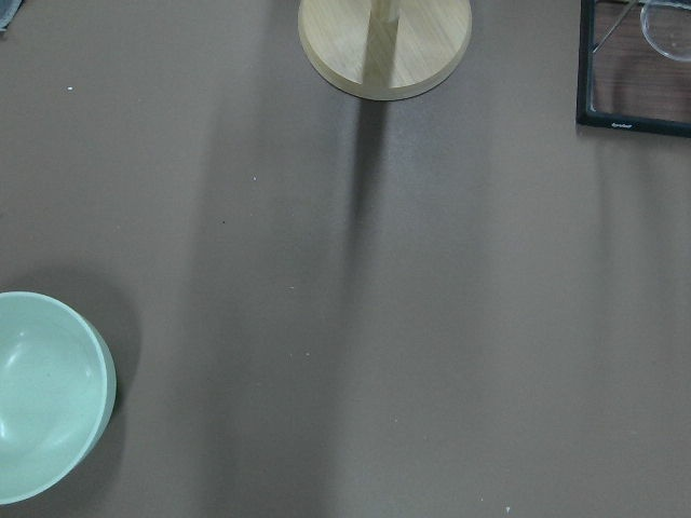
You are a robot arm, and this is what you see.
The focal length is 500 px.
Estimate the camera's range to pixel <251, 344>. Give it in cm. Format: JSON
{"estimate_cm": 38.5}
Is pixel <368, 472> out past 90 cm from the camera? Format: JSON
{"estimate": false}
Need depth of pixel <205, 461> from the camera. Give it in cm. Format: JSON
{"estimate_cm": 36.8}
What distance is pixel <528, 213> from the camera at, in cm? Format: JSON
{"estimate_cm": 40.4}
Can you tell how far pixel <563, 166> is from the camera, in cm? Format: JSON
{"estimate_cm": 41.2}
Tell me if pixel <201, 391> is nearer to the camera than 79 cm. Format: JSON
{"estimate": true}
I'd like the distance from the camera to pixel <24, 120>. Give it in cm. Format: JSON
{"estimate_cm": 42.3}
